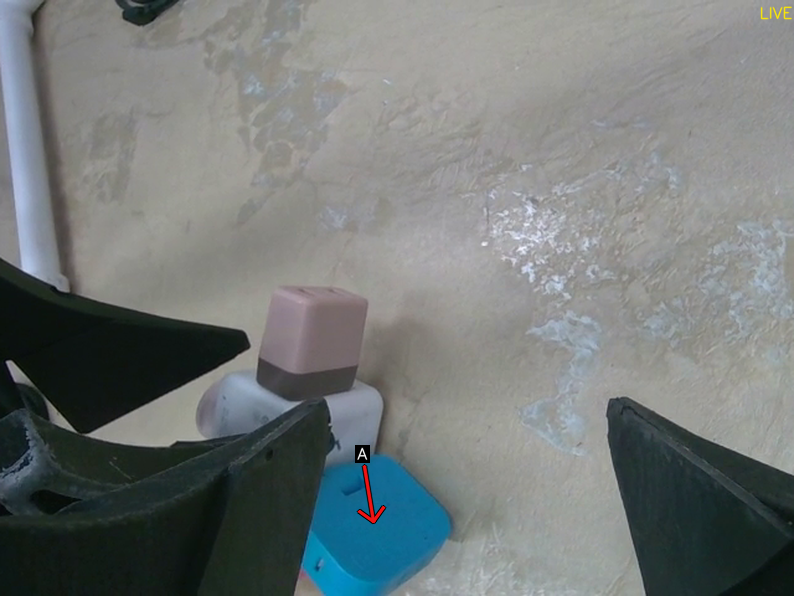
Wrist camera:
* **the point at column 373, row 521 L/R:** left
